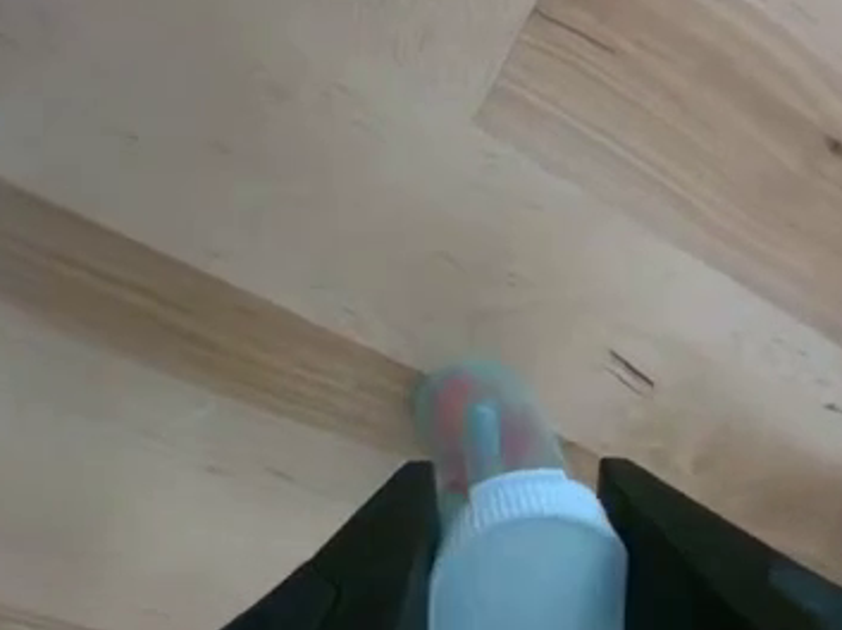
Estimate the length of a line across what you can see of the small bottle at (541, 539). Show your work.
Actual size ≈ 2.0 cm
Endpoints: (443, 546), (617, 534)
Size in the image = √((617 − 443)² + (546 − 534)²) = 174 px
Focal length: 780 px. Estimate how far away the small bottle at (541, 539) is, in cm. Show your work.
Depth = focal length × actual size ÷ size in the image = 780 × 2.0 ÷ 174 = 9.0 cm
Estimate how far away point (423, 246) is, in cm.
14.1
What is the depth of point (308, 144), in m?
0.132
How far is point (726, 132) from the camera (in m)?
0.146
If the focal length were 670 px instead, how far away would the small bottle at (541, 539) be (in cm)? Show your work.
Depth = focal length × actual size ÷ size in the image = 670 × 2.0 ÷ 174 = 7.7 cm
